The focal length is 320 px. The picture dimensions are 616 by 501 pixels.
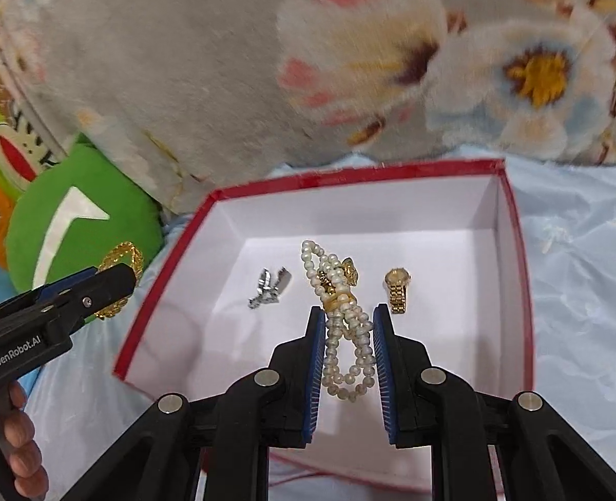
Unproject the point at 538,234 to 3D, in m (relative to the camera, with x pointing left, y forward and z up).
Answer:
(-0.220, 0.247, 0.014)

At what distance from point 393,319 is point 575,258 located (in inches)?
7.27

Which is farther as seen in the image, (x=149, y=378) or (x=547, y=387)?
(x=149, y=378)

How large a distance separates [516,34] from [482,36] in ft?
0.10

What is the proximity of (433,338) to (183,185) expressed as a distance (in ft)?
1.41

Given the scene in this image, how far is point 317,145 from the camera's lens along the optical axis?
0.37m

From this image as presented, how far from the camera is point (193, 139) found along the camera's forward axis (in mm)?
392

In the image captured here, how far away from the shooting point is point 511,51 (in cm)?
19.5

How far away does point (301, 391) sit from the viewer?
0.08 meters

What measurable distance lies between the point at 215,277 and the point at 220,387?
13.7cm

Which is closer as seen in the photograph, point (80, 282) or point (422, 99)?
point (80, 282)

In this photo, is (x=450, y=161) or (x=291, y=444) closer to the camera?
(x=291, y=444)

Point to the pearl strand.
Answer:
(343, 335)

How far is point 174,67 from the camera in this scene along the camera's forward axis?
29.8 cm

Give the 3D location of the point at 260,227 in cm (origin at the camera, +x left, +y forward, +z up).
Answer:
(6.1, 40.3, 2.8)

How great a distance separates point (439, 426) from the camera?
6.0cm

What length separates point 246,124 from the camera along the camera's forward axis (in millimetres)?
363

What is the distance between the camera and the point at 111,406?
0.33 meters
